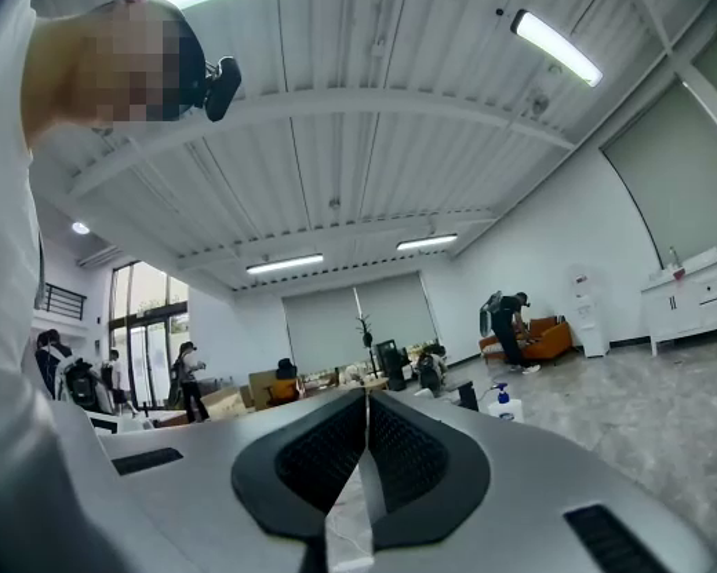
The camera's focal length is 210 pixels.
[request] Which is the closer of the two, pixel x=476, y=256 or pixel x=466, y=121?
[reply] pixel x=466, y=121
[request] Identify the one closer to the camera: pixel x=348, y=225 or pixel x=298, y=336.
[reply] pixel x=348, y=225
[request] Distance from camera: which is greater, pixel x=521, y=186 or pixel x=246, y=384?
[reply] pixel x=246, y=384
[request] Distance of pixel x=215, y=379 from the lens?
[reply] 3.58 m
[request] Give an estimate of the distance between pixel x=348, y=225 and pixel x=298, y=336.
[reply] 2.73 m
